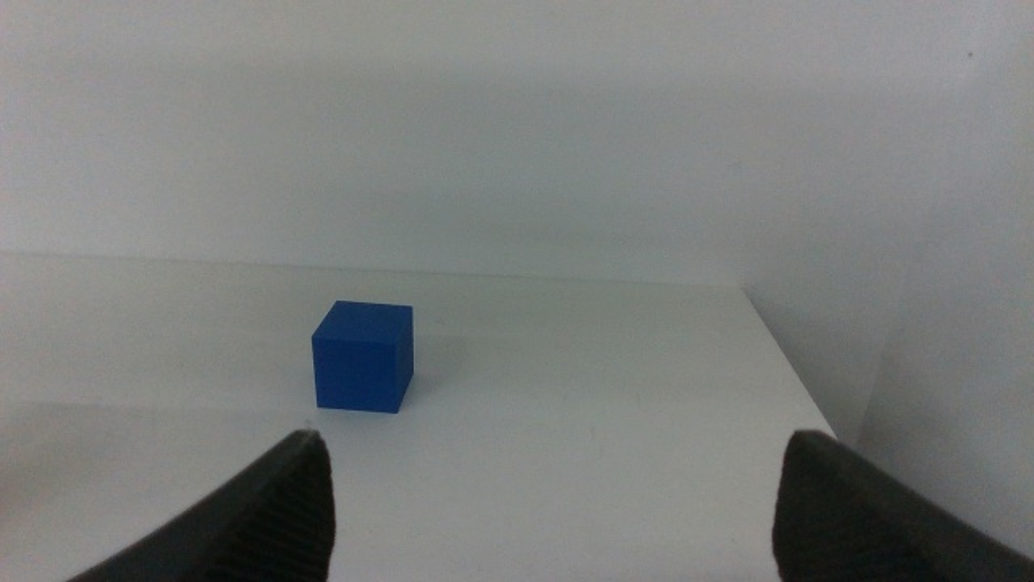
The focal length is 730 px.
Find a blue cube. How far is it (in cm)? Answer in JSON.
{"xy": [362, 356], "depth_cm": 43.6}
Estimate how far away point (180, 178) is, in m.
0.617
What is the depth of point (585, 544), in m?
0.360
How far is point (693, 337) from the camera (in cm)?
56.8
